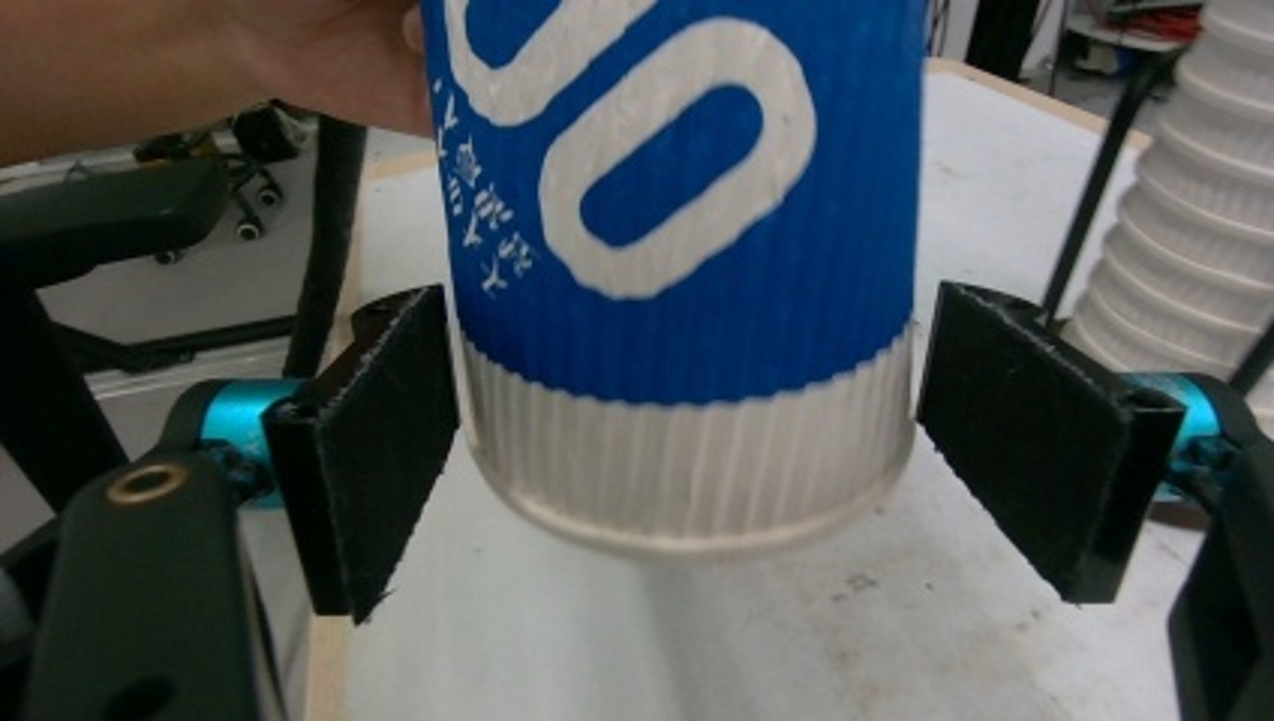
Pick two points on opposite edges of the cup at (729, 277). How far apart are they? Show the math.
Physical span ≈ 6.8 cm
Opposite edges: (452, 277), (911, 277)
Span in the image = 911 - 452 = 459 px
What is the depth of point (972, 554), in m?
0.21
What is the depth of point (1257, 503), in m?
0.06
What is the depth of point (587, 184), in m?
0.08
